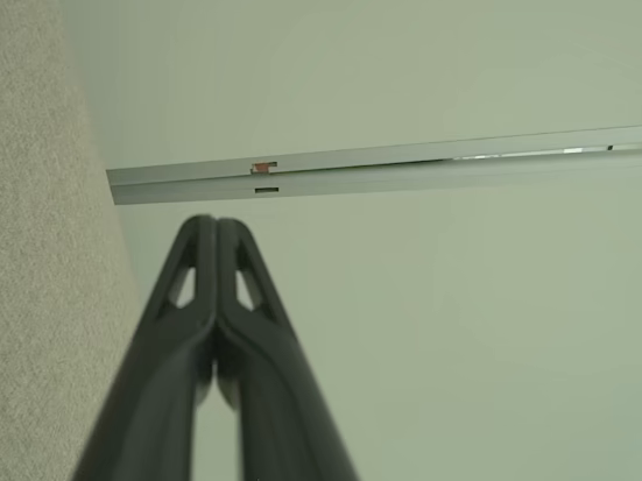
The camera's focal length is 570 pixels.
The point at (x=549, y=48) has a depth from the camera of 0.671 m.
The front-to-back separation from the point at (x=494, y=20) back to the point at (x=410, y=319) is 0.320 m.
The point at (x=63, y=323) is at a depth of 0.302 m.
Between the point at (x=480, y=118) and the point at (x=365, y=240), the one that comes first in depth is the point at (x=480, y=118).
The depth of the point at (x=623, y=117) is 0.733 m.
The point at (x=410, y=319) lies at a distance from the point at (x=63, y=323) of about 0.724 m.
distance from the point at (x=549, y=48) to the point at (x=365, y=240) is roughly 0.338 m
As the crow flies, the point at (x=480, y=118) to the point at (x=494, y=20) is 0.118 m.
